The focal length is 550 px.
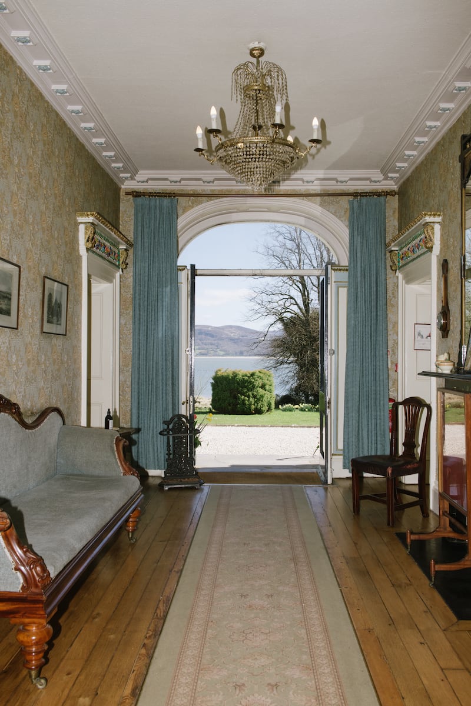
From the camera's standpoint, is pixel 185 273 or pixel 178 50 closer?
pixel 178 50

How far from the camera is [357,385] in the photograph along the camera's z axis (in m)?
6.07

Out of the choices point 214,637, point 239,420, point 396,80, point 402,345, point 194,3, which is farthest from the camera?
point 239,420

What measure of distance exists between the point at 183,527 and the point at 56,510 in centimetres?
154

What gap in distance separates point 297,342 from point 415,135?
26.4 ft

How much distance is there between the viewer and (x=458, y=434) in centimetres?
362

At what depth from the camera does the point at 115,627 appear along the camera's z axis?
9.04 feet

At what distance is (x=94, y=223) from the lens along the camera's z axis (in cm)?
494

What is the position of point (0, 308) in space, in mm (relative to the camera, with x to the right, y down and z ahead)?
(-1428, -270, 3326)

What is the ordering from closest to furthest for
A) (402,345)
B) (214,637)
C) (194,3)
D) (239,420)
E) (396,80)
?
(214,637) < (194,3) < (396,80) < (402,345) < (239,420)

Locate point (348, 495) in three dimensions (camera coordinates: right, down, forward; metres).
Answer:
(1.13, 1.43, 5.49)

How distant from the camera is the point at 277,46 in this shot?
3.66m

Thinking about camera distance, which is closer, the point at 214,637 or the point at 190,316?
the point at 214,637

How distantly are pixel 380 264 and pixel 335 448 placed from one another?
84.9 inches

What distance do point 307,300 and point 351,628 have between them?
998 centimetres

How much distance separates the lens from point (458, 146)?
4.37m

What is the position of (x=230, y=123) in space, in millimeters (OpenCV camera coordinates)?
(-45, -2072, 4949)

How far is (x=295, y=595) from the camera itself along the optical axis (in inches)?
124

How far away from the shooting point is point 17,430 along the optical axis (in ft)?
11.3

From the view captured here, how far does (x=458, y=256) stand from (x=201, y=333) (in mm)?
13904

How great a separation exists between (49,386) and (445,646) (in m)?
3.11

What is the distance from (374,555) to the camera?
3.79 m

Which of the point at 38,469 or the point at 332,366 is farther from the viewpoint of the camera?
the point at 332,366
